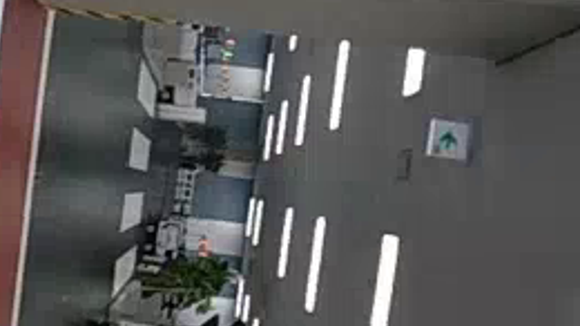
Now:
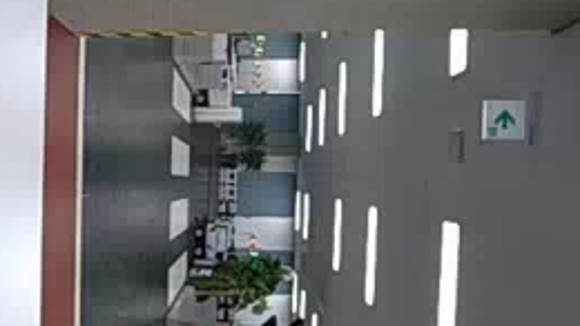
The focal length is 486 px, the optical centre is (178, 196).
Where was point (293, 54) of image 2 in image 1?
[260, 64]
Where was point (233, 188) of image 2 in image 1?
[189, 189]
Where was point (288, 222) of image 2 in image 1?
[240, 227]
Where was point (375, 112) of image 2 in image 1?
[332, 126]
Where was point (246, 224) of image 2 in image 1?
[198, 226]
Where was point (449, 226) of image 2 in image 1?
[389, 240]
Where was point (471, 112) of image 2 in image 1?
[419, 132]
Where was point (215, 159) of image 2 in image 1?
[174, 159]
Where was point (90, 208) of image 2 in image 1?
[42, 187]
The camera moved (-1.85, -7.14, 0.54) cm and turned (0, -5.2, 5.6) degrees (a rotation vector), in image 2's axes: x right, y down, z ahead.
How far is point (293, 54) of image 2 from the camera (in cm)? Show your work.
Same point in image 1: (260, 64)
Lens distortion: small
Without the rotation = (260, 64) rotated by (0, 5.2, -5.6) degrees = (292, 52)
Parallax in y = 52 - 54 = -2 px, too small to triangulate
Depth by eye: about 1002.5 cm
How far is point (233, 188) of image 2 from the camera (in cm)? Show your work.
Same point in image 1: (189, 189)
Lens distortion: small
Without the rotation = (189, 189) rotated by (0, 5.2, -5.6) degrees = (233, 186)
Parallax in y = 186 - 188 = -2 px, too small to triangulate
Depth by eye: about 1101.6 cm
